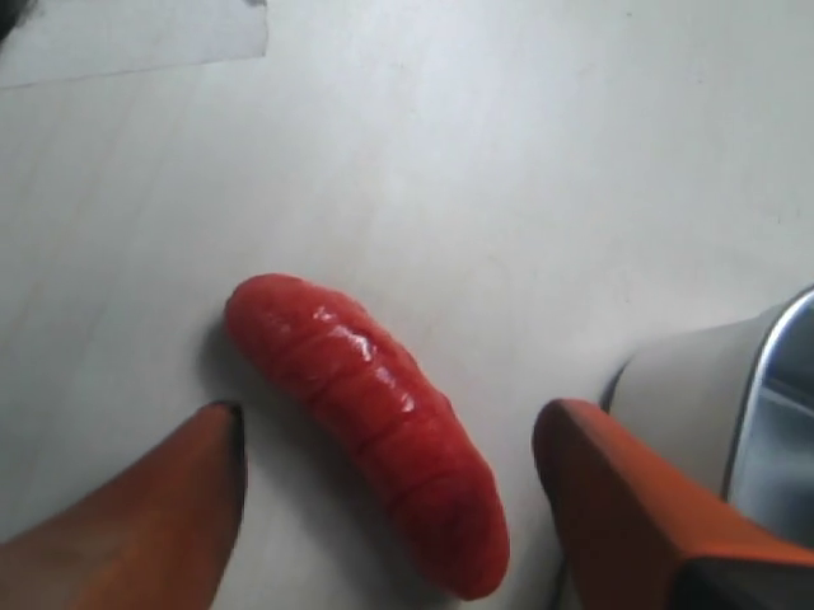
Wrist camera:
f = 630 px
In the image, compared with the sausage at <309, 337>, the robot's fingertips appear lower.
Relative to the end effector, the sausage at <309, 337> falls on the left.
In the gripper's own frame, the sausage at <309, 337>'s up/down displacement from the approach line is 1.0cm up.
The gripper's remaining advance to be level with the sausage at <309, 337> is 2.7cm.
